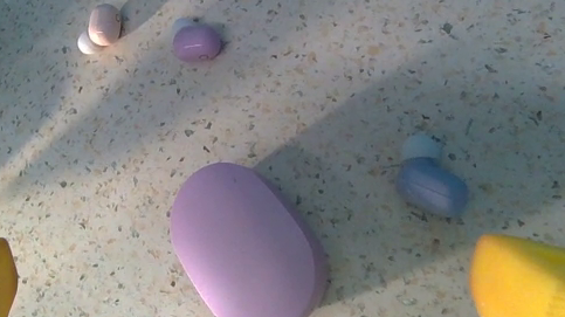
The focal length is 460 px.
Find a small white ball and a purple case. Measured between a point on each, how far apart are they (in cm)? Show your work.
Small white ball: at (421, 145), depth: about 15.1 cm
Purple case: at (249, 253), depth: about 14.4 cm
Gap in the image plane: about 6.6 cm
Depth gap = 15.1 - 14.4 = 0.7 cm
Distance = sqrt(gap in the image plane^2 + depth gap^2) = sqrt(6.6^2 + 0.7^2) = 6.6 cm
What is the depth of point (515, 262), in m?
0.079
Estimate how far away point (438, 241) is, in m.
0.146
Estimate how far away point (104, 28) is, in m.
0.226
